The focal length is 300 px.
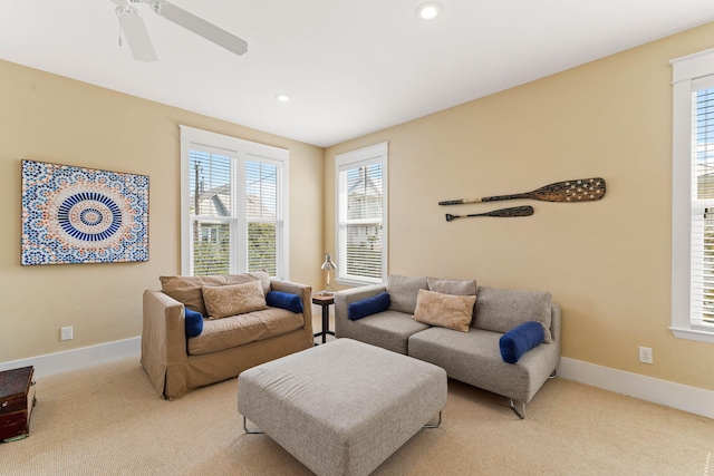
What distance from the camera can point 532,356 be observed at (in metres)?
2.23

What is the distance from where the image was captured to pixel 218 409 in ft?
7.47

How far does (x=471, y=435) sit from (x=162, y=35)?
139 inches

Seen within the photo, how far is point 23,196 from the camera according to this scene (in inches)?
105

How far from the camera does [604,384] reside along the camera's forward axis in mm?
2523

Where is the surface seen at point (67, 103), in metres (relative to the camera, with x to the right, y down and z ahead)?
(-2.75, -1.28, 2.88)

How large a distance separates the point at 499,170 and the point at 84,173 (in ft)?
13.5

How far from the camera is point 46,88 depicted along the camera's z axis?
110 inches

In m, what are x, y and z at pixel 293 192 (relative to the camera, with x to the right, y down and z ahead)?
(-0.97, -0.71, 4.69)

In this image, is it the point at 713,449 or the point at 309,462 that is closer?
the point at 309,462

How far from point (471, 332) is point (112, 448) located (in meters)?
2.70

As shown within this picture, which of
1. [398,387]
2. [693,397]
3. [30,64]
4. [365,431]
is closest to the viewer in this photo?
[365,431]

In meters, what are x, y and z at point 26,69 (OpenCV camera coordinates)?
(-2.93, -1.49, 2.69)

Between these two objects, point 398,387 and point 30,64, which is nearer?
point 398,387

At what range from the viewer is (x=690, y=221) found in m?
2.19

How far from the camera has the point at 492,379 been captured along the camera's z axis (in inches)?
87.0

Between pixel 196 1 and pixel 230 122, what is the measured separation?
7.08 feet

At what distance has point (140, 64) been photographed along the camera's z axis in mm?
2641

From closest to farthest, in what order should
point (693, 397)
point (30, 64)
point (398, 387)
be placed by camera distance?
point (398, 387), point (693, 397), point (30, 64)

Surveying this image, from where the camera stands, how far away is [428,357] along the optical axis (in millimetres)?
2557

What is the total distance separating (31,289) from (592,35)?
5.11m

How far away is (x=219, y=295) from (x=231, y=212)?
1.36 m

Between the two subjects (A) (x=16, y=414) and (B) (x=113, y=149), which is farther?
(B) (x=113, y=149)
